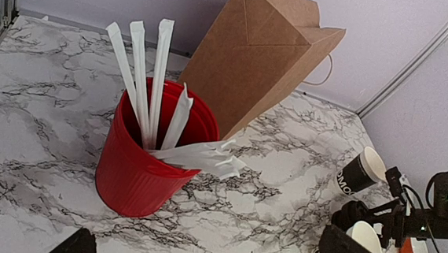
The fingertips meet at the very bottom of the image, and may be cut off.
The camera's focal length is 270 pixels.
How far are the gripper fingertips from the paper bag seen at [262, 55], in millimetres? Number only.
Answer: 257
